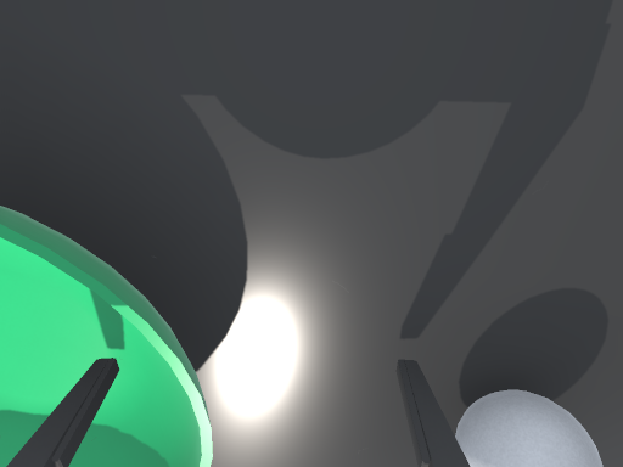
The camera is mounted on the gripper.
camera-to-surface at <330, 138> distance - 10.0 centimetres
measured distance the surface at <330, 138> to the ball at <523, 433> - 10.2 centimetres
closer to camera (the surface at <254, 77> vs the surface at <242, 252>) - The surface at <254, 77>
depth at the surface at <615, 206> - 10.8 centimetres
